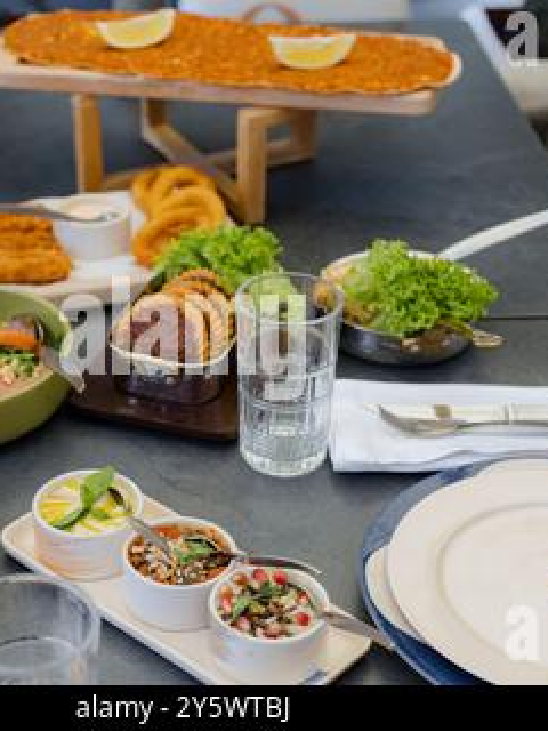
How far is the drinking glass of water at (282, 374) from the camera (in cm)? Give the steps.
Endpoints: (288, 271), (288, 478)
True size ≈ 22.1 cm
Size in pixels = 478 - 271 = 207 px
Focal length ≈ 1240 px
Depth = focal length * true size / size in pixels = 1240 * 22.1 / 207 = 132.4 cm
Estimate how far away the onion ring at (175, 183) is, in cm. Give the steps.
Endpoints: (147, 197), (215, 183)
True size ≈ 11.1 cm
Size in pixels = sqrt((215 - 147)^2 + (197 - 183)^2) = 69 px
Depth = focal length * true size / size in pixels = 1240 * 11.1 / 69 = 199.5 cm
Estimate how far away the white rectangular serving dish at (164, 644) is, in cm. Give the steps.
Endpoints: (0, 533), (370, 646)
True size ≈ 33.3 cm
Size in pixels = sqrt((370 - 0)^2 + (646 - 533)^2) = 387 px
Depth = focal length * true size / size in pixels = 1240 * 33.3 / 387 = 106.7 cm
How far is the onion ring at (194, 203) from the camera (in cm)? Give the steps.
Endpoints: (152, 207), (228, 218)
True size ≈ 11.6 cm
Size in pixels = sqrt((228 - 152)^2 + (218 - 207)^2) = 77 px
Depth = focal length * true size / size in pixels = 1240 * 11.6 / 77 = 186.8 cm
